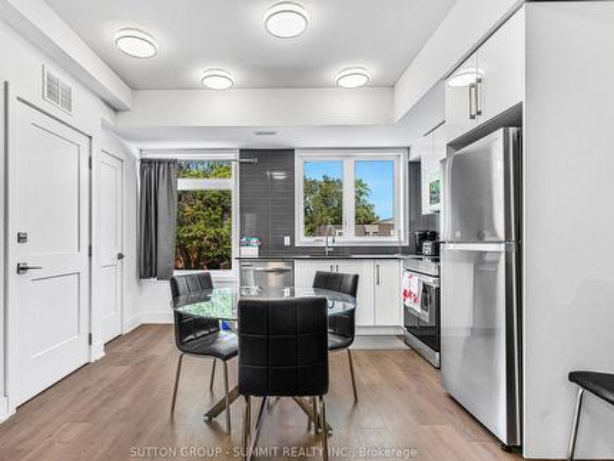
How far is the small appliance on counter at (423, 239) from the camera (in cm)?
427.1
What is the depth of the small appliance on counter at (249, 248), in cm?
476.2
